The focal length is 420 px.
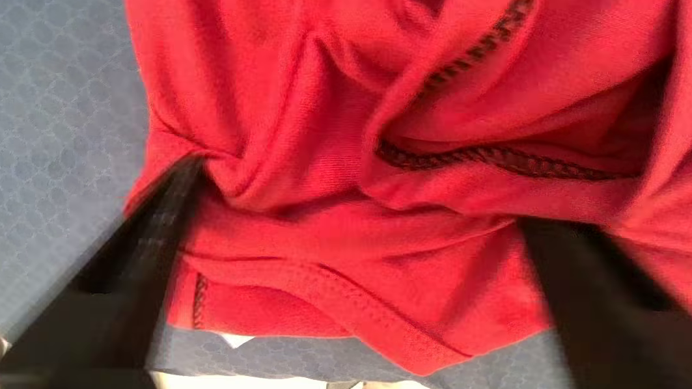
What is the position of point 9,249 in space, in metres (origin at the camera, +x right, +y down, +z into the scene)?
(-0.128, 0.021, 0.152)

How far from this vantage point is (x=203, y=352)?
0.570 ft

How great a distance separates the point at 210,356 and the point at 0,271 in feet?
0.300

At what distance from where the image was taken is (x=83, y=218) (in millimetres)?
140

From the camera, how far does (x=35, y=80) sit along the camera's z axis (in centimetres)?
12.6

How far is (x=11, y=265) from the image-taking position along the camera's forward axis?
15.6cm

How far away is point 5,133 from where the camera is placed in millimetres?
133

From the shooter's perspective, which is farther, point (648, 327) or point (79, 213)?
point (79, 213)

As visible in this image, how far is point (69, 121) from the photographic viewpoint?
12.8 centimetres

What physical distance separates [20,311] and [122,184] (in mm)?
99

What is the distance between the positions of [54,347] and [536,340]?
14.6cm

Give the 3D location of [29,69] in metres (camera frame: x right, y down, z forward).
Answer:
(-0.100, -0.039, 0.125)

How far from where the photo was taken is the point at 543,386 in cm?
16.8

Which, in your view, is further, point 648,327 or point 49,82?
point 49,82

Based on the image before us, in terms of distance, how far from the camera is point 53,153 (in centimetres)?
13.3

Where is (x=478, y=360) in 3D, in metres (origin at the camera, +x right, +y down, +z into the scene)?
(0.049, 0.062, 0.163)

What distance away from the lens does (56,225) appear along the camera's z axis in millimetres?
143

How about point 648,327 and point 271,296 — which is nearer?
point 648,327

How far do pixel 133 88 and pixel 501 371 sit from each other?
0.164 metres

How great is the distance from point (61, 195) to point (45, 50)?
0.156 feet

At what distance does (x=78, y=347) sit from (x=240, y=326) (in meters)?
0.079
